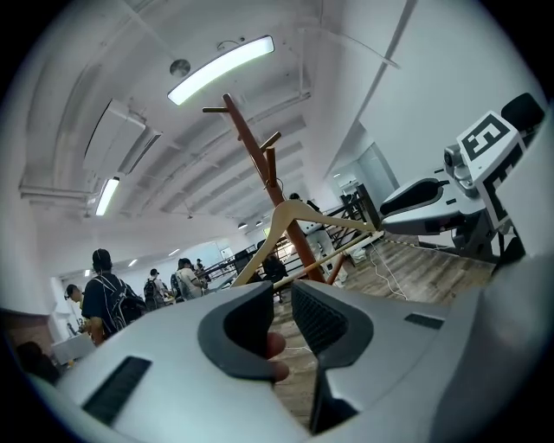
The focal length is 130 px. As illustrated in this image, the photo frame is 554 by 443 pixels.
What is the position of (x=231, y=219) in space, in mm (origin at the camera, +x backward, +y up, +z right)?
(-5112, 21, -1915)

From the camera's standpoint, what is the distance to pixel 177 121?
150.4 centimetres

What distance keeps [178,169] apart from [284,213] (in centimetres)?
324.5

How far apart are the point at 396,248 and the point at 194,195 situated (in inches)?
211.20

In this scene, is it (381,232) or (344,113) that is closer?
(344,113)

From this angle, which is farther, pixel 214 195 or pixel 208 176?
pixel 214 195

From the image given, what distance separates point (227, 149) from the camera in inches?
115.11

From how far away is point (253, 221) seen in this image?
16.777ft

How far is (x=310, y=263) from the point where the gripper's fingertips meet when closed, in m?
0.196

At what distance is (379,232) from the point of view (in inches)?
103.52

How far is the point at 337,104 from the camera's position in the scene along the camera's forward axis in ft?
5.754

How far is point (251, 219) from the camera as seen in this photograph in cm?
511.5

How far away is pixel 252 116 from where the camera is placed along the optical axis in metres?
2.177

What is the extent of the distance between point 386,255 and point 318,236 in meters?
1.338

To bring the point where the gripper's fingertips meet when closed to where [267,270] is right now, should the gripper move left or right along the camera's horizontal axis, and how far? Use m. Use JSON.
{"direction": "left", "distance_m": 0.234}

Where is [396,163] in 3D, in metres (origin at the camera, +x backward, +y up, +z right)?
(-1.383, 0.798, 1.641)

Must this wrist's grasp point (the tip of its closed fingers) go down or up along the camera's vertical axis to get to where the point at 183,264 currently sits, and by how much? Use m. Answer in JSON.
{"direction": "down", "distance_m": 0.714}

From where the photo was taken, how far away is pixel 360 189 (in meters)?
2.744

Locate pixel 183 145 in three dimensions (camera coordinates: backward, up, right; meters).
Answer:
(-2.003, 1.437, -1.836)

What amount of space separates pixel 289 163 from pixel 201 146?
10.506 ft

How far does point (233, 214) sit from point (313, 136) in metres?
4.014

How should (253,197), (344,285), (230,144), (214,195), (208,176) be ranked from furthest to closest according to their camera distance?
(253,197) > (214,195) > (208,176) > (230,144) > (344,285)

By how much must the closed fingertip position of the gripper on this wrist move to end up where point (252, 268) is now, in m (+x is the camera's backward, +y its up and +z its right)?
(-0.105, -0.031, -0.054)

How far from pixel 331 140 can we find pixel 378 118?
1682mm

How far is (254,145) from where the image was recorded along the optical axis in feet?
1.080

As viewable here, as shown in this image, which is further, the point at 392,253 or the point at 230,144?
the point at 230,144

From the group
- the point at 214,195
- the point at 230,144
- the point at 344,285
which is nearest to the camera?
the point at 344,285
